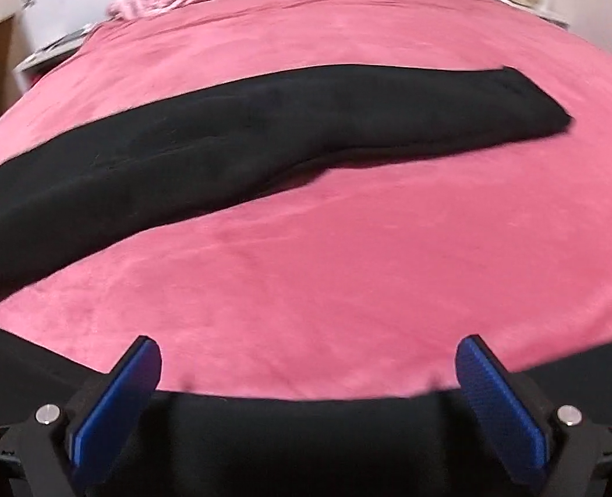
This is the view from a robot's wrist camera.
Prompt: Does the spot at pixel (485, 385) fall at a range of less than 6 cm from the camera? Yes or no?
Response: no

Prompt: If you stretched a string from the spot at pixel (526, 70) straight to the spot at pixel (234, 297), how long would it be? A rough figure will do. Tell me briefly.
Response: About 49 cm apart.

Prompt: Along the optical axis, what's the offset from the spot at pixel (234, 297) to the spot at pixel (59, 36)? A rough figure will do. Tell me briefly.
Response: Around 102 cm deeper.

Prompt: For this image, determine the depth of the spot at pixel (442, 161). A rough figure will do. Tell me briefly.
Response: About 23 cm.

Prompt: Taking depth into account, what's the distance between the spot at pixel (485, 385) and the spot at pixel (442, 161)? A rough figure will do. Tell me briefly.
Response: About 18 cm, straight-line.

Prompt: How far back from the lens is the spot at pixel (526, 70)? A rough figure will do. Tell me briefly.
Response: Somewhere near 39 cm.

